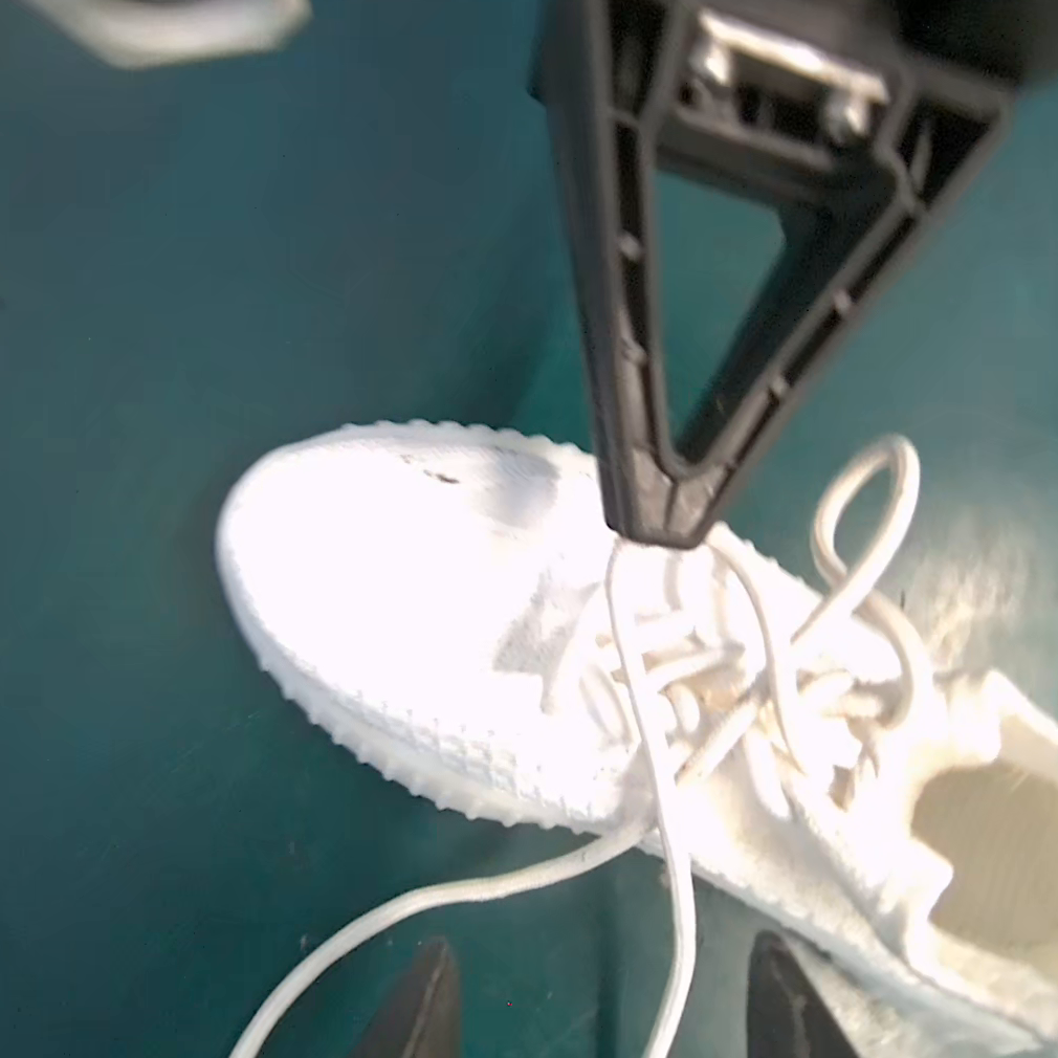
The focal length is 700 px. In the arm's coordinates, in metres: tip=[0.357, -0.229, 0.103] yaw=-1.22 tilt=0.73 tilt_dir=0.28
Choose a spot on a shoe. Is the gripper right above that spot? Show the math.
Shoe: at (713, 668)
Going straight down, the gripper lands at: (572, 859)
Gap right in the image: about 0.030 m
Gap up in the image: about 0.040 m
Image right, in the arm's axes = (cos(yaw), sin(yaw)) = (cos(-1.22), sin(-1.22)) = (0.344, -0.939)
Image up, in the arm's axes = (-sin(yaw), cos(yaw)) = (0.939, 0.344)
Move = gap right * image right + gap up * image up = 0.030 * (0.344, -0.939) + 0.040 * (0.939, 0.344) = (0.048, -0.014) m
Goal = tip + move = (0.357, -0.229) + (0.048, -0.014) = (0.405, -0.243) m
Distance to move = sqrt(0.048^2 + (-0.014)^2) = 0.050 m
Lined up (within 0.02 m)? 0.050 >= 0.02, so no
